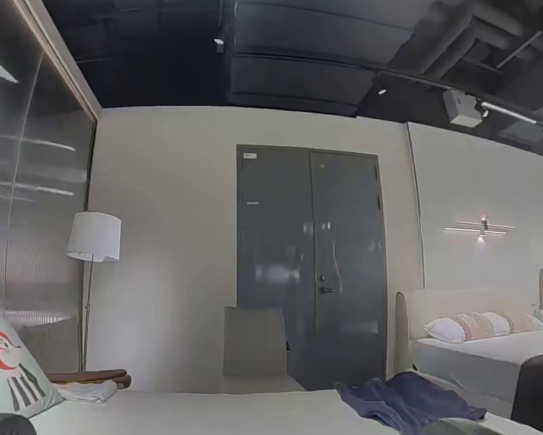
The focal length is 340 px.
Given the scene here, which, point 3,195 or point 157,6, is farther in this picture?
point 157,6

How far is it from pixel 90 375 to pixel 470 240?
3757 mm

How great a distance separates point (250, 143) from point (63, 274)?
6.668 ft

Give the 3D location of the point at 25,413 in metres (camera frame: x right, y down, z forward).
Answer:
(-0.692, 0.544, 0.668)

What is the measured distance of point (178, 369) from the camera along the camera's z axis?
2.533 m

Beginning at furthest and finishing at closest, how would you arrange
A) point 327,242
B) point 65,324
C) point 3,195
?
point 327,242
point 65,324
point 3,195

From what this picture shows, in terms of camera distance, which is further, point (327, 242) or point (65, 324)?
point (327, 242)

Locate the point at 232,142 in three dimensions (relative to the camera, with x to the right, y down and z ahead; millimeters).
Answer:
(-354, -714, 3168)

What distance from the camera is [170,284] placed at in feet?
8.902

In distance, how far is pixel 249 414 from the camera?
37.95 inches

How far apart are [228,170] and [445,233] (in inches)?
91.35

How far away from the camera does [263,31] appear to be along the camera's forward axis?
2.313 m

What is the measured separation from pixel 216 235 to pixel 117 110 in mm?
1627

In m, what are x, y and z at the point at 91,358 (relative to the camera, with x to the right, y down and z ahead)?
(-1.492, 1.159, 2.373)

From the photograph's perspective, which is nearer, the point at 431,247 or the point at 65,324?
the point at 65,324

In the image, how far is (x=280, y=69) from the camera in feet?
9.124

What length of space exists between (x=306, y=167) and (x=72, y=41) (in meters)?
2.964

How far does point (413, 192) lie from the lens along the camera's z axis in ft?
11.200

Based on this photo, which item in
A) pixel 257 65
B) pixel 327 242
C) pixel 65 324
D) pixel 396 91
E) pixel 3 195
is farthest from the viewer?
pixel 396 91

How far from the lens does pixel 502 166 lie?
12.340ft

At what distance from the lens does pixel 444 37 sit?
9.791 ft

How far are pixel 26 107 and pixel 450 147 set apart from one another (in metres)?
4.092

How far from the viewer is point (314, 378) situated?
9.138ft
